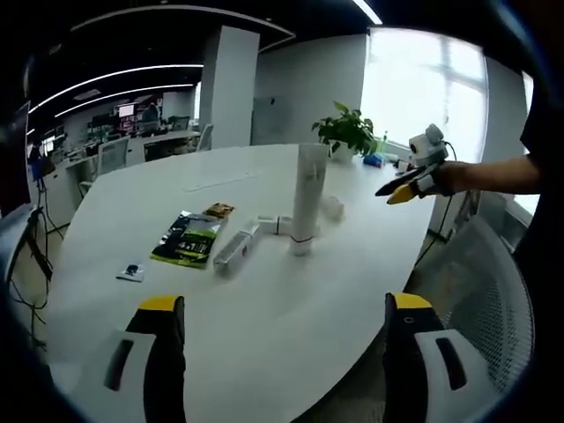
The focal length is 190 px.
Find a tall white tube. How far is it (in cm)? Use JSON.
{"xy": [312, 156], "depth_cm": 24.5}
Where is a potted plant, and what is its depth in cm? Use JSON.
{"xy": [347, 132], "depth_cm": 94.3}
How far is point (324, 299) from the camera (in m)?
0.244
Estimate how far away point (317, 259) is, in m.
0.318
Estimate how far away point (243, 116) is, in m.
2.799
